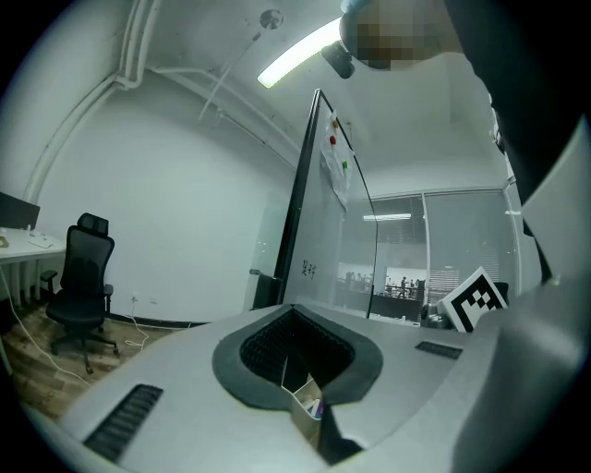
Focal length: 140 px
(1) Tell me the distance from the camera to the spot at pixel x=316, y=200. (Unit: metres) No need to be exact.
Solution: 0.3
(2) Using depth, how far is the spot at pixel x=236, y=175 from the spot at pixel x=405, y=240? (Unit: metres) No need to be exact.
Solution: 2.7
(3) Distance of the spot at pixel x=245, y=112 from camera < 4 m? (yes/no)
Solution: yes
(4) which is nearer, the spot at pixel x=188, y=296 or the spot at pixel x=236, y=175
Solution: spot at pixel x=188, y=296
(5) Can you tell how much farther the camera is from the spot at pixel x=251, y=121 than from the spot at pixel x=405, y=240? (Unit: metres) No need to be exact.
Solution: 0.5
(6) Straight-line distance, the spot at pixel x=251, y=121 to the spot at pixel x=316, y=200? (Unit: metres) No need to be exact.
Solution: 2.7
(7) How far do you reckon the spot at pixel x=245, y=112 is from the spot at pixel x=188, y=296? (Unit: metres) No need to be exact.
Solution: 3.0
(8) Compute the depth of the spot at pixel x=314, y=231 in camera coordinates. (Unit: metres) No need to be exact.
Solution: 0.3
